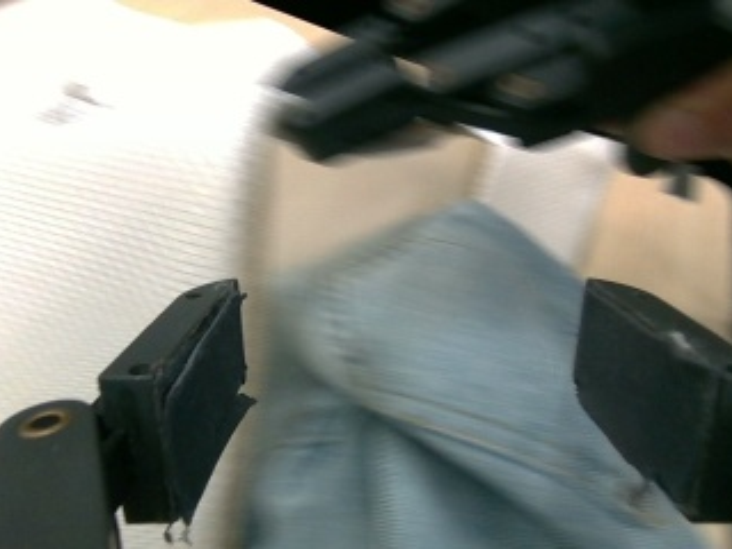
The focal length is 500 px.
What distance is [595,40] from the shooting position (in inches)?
4.41

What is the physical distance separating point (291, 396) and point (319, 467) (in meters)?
0.04

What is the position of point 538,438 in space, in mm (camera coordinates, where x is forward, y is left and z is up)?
(234, -82, -78)

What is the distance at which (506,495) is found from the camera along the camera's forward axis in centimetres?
22.0

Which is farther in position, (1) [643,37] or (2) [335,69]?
(2) [335,69]

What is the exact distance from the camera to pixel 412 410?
0.746 ft

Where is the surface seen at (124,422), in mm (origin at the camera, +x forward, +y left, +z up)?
(68, 33, -20)

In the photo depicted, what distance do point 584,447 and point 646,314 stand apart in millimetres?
172

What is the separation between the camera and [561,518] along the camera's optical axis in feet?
0.72

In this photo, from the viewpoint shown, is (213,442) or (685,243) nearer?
(213,442)

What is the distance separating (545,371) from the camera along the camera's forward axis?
0.25m

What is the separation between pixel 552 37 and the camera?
0.12 metres

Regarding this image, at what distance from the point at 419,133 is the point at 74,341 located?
202mm

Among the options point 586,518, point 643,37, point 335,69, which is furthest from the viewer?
point 586,518

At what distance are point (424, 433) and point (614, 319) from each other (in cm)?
15.2

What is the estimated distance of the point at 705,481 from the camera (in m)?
0.07

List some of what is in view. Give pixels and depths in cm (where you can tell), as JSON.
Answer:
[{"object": "bag", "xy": [58, 207]}, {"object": "blurred shorts", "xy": [447, 401], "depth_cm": 23.2}]

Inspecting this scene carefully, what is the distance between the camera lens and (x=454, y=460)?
0.729ft
